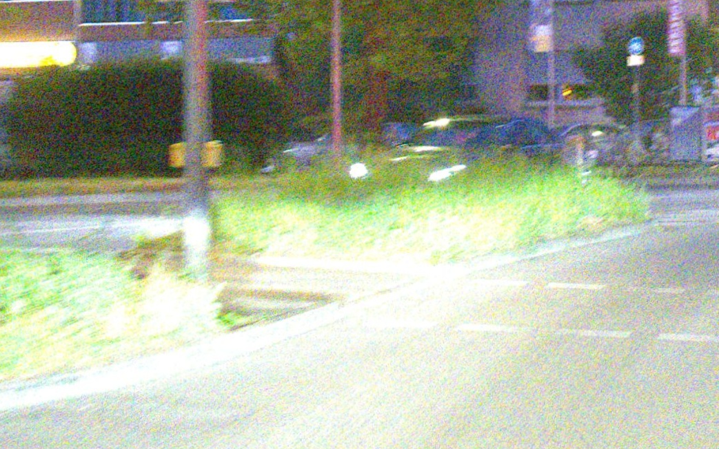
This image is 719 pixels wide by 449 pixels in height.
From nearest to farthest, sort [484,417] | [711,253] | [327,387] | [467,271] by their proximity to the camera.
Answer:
[484,417] < [327,387] < [467,271] < [711,253]

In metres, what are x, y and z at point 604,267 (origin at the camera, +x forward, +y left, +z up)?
(21.27, -2.22, -0.39)

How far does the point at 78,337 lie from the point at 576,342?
3.76 metres

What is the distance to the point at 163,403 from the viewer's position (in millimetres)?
11548

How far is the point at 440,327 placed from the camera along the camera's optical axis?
15576 mm

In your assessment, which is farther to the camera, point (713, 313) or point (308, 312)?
point (713, 313)

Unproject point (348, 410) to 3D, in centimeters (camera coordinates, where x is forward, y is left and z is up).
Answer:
(1156, 5, -90)

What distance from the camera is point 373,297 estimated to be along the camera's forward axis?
17414mm

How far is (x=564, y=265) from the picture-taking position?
71.1 feet

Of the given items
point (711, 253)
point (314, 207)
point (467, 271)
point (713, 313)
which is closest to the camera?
point (713, 313)

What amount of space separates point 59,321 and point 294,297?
3.88 meters

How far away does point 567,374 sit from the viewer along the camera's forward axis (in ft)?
43.8

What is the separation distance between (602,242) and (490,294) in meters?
6.45

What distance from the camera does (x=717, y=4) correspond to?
63.5 meters

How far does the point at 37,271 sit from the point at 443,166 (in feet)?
39.1

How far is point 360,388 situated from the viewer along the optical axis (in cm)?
1242

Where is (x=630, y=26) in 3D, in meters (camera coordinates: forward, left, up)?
(65.11, -7.50, 5.45)

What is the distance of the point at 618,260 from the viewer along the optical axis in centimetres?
2208

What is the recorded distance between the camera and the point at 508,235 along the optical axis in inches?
897

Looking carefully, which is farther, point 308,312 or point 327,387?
point 308,312

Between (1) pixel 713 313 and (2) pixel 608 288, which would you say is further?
(2) pixel 608 288

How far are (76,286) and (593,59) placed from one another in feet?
200

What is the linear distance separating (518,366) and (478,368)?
35 cm
